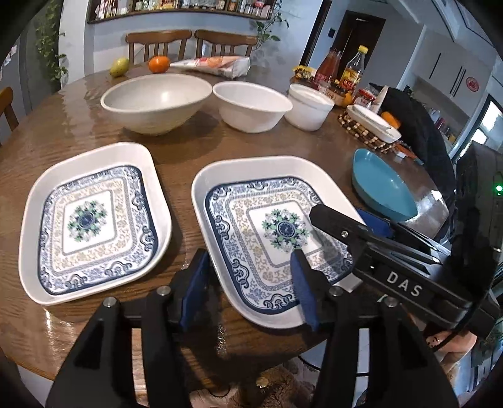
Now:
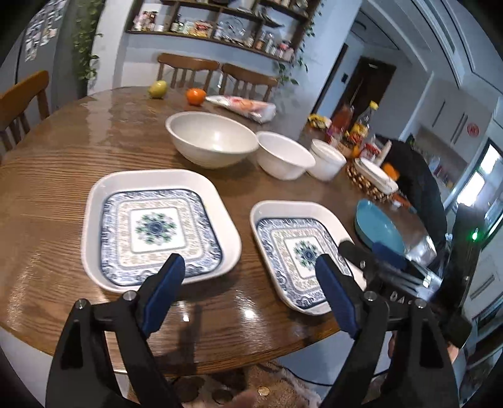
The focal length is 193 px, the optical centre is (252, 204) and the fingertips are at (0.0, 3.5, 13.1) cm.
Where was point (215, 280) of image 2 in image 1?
[147, 280]
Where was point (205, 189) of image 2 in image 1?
[142, 160]
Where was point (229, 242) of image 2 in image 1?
[162, 226]
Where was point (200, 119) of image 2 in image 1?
[144, 82]
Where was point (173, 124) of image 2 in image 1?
[112, 96]
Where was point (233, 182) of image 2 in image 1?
[191, 143]
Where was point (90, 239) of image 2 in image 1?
[28, 246]
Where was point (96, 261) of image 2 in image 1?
[36, 269]
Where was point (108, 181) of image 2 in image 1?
[48, 176]
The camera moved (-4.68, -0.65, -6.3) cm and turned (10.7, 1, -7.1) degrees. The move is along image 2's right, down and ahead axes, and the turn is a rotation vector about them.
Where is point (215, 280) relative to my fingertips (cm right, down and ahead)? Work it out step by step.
Match in image 1: (147, 280)
Lens distortion: too large to triangulate
Estimated depth ~ 16.2 cm
Right of the camera ~ -3.3 cm
Down from the camera ~ 6.8 cm
From the fingertips = (right, down, depth) - fingertips = (-3.3, 6.8, 16.2) - (0.0, 3.5, 13.1) = (-3.3, 3.3, 3.1) cm
Between the fingers? no
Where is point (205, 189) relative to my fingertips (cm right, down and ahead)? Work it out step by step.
Match in image 1: (142, 160)
Lens distortion: too large to triangulate
Estimated depth ~ 22.6 cm
Right of the camera ~ -5.6 cm
Down from the camera ~ -1.9 cm
From the fingertips = (right, down, depth) - fingertips = (-5.6, -1.9, 22.6) - (0.0, 3.5, 13.1) = (-5.6, -5.4, 9.5) cm
Between the fingers? no
